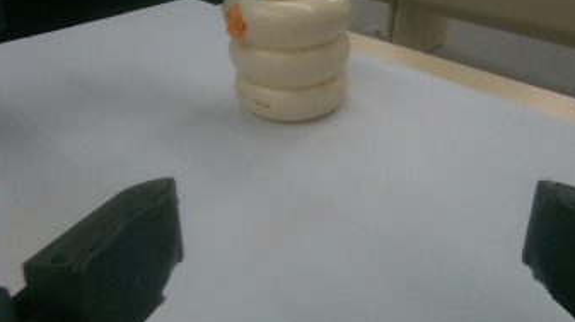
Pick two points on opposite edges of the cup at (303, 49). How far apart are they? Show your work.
Physical size ≈ 9.7 cm
Edges: (229, 49), (348, 49)
Apparent size = 348 − 229 = 119 px
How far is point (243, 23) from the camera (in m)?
0.27
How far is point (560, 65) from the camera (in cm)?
171.6
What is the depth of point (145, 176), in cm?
26.4
